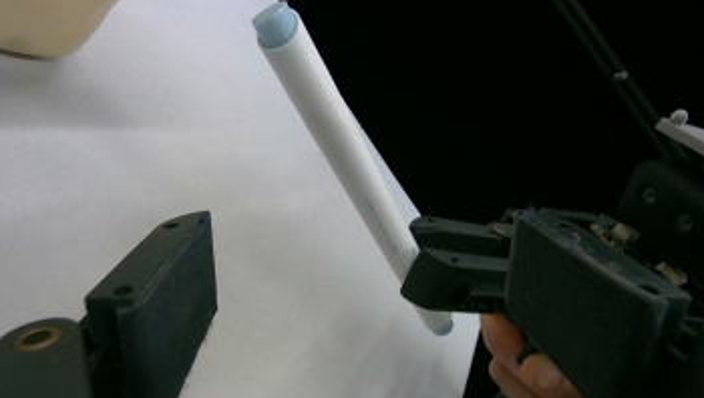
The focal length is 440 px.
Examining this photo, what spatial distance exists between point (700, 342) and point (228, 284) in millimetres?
174

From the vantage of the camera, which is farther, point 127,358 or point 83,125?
point 83,125

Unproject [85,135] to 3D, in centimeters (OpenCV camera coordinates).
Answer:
(-11.2, -2.7, 17.8)

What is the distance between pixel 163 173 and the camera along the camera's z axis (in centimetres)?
20.4

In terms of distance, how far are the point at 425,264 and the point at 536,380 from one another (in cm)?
10.2

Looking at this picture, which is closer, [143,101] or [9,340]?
[9,340]

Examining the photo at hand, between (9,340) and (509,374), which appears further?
(509,374)

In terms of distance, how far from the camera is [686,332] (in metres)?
0.07

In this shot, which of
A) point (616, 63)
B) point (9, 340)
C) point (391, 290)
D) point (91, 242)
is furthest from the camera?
point (616, 63)

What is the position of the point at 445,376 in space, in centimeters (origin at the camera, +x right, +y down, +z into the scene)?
(7.1, 13.7, 33.7)

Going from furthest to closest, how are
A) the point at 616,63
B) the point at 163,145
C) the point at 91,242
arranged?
the point at 616,63 > the point at 163,145 > the point at 91,242

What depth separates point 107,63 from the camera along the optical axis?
0.702 feet

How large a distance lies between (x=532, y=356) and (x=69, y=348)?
20.9 centimetres

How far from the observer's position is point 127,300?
6.4 centimetres

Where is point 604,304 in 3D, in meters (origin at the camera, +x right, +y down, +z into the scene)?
(0.042, 0.018, 0.075)

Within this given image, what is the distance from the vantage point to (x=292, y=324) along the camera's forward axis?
0.22 meters

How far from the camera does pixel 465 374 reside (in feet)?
1.22

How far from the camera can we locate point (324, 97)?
13.7 cm

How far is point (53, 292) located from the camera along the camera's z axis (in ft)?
0.44

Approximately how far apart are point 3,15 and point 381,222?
0.487ft

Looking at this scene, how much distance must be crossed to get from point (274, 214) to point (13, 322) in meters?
0.16

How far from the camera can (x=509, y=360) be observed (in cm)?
22.5
